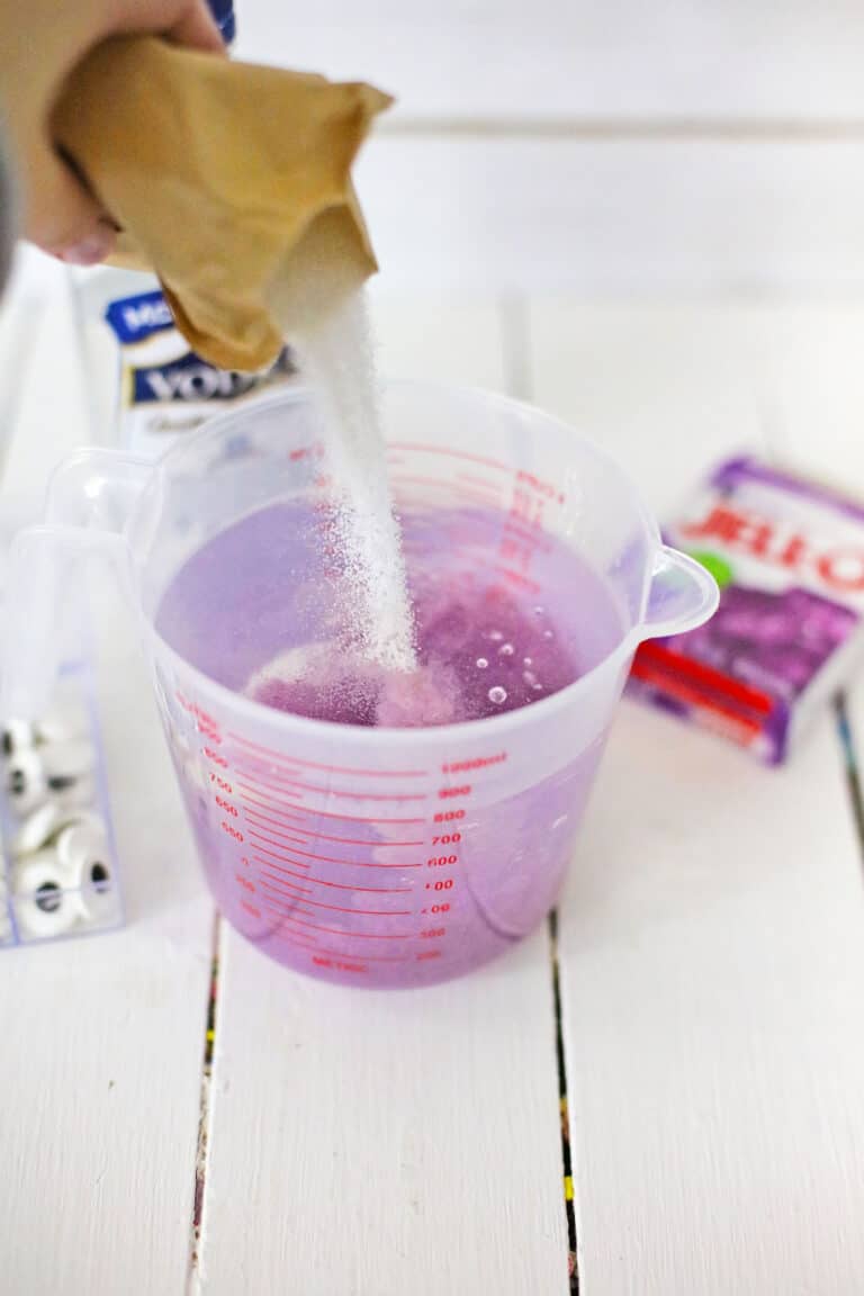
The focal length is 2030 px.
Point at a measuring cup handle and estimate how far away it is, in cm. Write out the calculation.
Pixel: (96, 491)
Edges: (45, 509), (152, 469)
Size in pixels = sqrt((152 - 45)**2 + (509 - 469)**2) = 114 px
Physical size ~ 3.3 cm
Distance = focal length * physical size / size in pixels = 2030 * 3.3 / 114 = 58.8 cm
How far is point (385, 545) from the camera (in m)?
0.602
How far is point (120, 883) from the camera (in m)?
0.626
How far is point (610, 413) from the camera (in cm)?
81.0
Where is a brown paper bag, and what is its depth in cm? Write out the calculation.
Pixel: (223, 187)
Edges: (101, 47), (330, 308)
Size in pixels = sqrt((330 - 101)**2 + (308 - 47)**2) = 347 px
Physical size ~ 8.8 cm
Distance = focal length * physical size / size in pixels = 2030 * 8.8 / 347 = 51.5 cm
